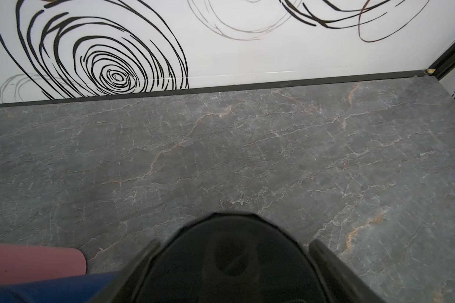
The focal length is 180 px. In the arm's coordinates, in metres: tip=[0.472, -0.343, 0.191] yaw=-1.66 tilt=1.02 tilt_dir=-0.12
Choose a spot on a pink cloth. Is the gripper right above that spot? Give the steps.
Pink cloth: at (41, 260)
Spot straight below the gripper: (230, 255)
Gap right in the image ≈ -0.196 m
Gap up in the image ≈ -0.006 m
Image right, in the arm's axes = (cos(yaw), sin(yaw)) = (cos(-1.66), sin(-1.66)) = (-0.089, -0.996)
Image up, in the arm's axes = (-sin(yaw), cos(yaw)) = (0.996, -0.089)
Move = gap right × image right + gap up × image up = -0.196 × (-0.089, -0.996) + (-0.006) × (0.996, -0.089) = (0.011, 0.196) m
New position = tip + move = (0.472, -0.343) + (0.011, 0.196) = (0.483, -0.147) m
Distance to move = √(0.011² + 0.196²) = 0.196 m
Lined up (within 0.02 m)? 0.196 ≥ 0.02, so no
